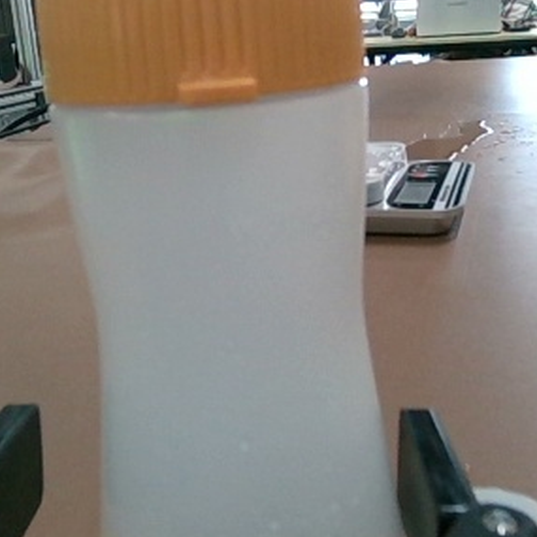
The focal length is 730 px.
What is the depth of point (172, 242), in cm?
8.4
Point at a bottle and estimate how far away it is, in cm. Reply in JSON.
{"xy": [230, 332], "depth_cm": 9.1}
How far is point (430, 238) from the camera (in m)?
0.47
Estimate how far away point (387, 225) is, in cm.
47.1
